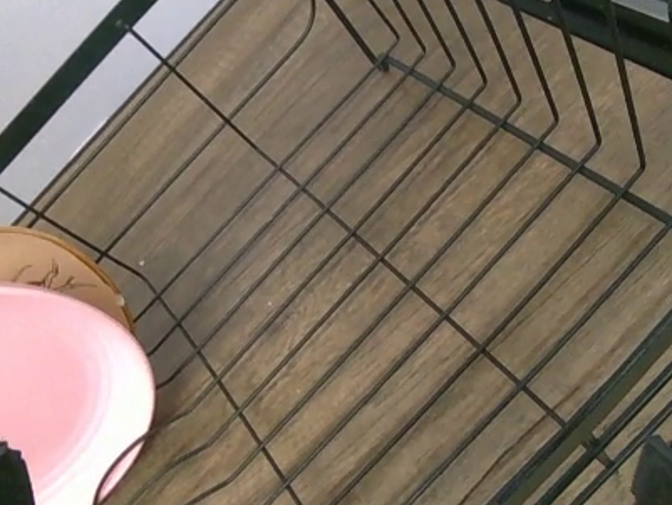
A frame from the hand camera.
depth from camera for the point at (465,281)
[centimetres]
around 35.2cm

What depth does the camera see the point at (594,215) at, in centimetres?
around 33.2cm

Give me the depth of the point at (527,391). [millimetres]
around 294mm

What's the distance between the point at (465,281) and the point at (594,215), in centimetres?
around 7.3cm

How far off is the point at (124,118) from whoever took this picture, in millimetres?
around 574mm

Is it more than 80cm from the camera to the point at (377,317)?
no

